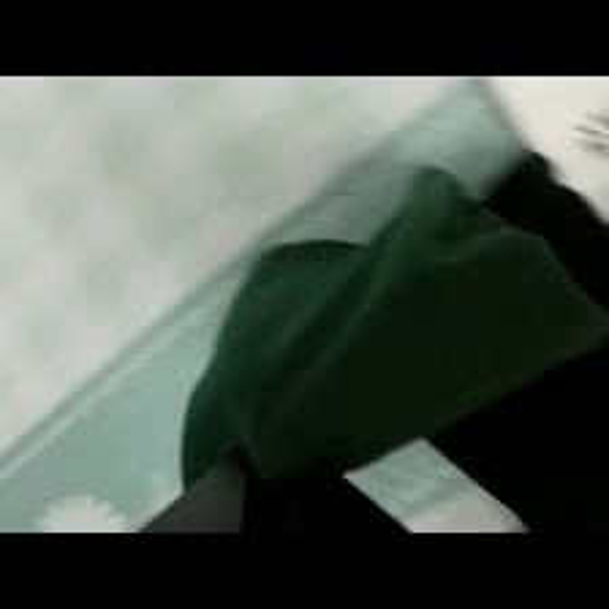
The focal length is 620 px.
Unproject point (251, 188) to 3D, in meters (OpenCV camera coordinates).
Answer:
(-0.011, -0.123, 0.514)

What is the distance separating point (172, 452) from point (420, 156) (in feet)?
1.081

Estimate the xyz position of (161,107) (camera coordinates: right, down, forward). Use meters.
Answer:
(-0.087, -0.195, 0.527)

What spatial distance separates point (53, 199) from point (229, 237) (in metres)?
0.176

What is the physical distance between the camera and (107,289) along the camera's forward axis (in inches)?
22.42

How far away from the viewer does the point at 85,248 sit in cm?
57.1

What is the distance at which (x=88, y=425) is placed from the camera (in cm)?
59.6

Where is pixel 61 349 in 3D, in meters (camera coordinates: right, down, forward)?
(-0.194, 0.010, 0.594)

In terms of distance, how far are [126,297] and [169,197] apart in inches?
3.90

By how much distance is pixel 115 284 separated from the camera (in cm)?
56.6

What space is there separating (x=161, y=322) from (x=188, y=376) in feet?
0.178

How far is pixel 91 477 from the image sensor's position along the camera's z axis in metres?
0.602

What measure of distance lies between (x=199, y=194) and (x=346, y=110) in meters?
0.139

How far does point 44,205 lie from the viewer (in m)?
0.574

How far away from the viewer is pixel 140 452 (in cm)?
57.9

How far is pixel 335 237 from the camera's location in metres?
0.498

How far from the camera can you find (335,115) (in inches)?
19.08

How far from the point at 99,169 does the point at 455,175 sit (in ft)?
0.996
